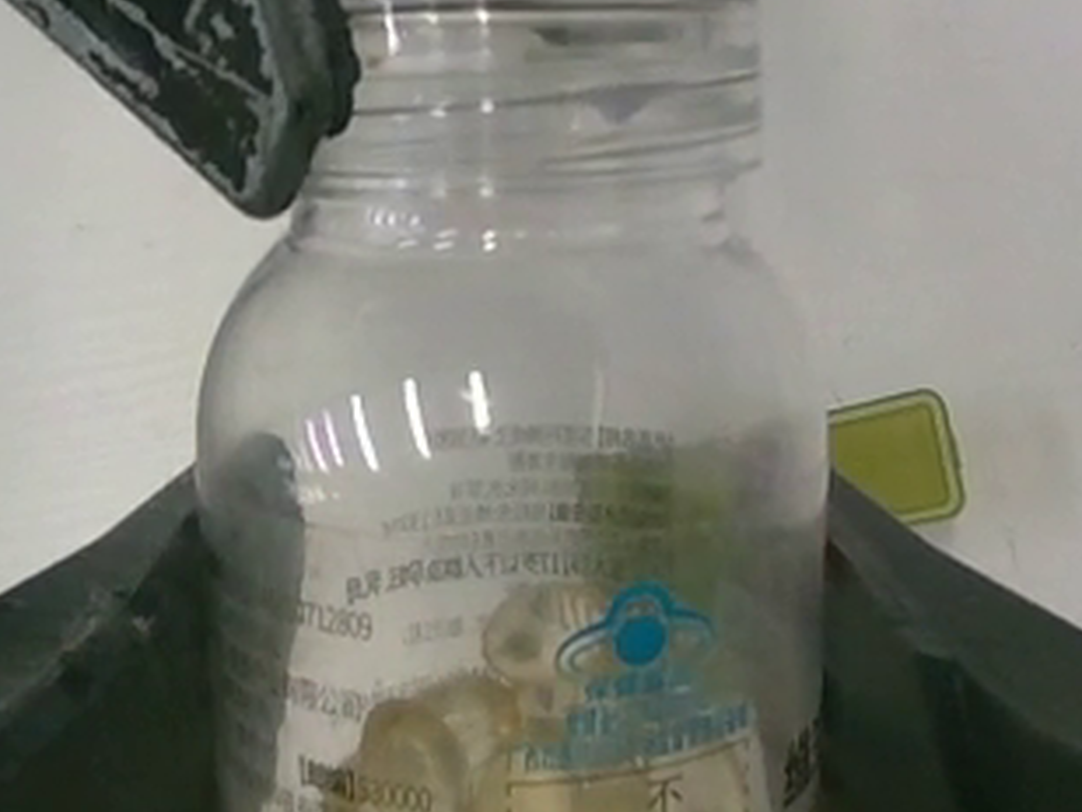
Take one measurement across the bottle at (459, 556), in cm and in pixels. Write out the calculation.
True size ≈ 4.6 cm
Endpoints: (218, 556), (821, 556)
Size in the image = 821 − 218 = 603 px
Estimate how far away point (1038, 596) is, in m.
0.304
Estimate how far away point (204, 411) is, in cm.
10.8
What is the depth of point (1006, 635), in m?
0.091
